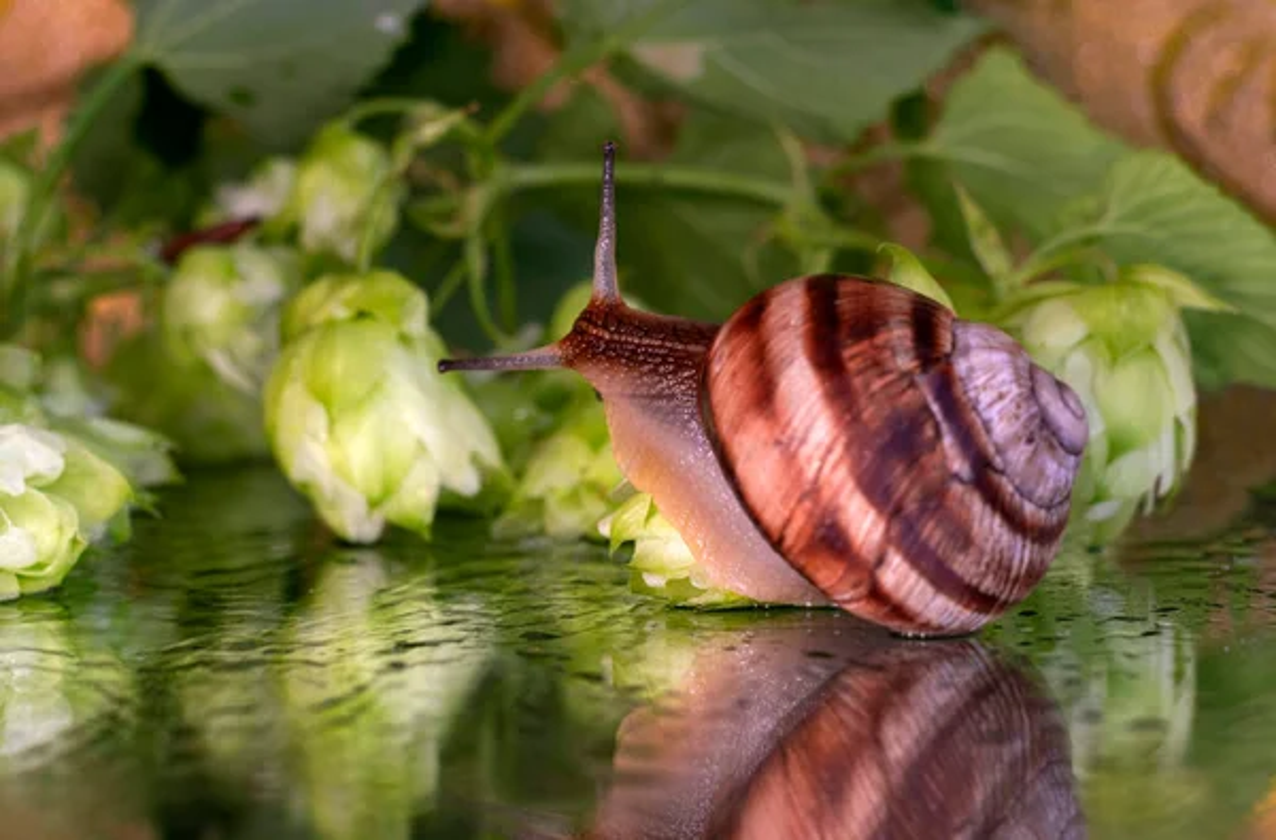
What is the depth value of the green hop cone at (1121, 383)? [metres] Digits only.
0.278
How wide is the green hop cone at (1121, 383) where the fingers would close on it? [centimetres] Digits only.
1.7
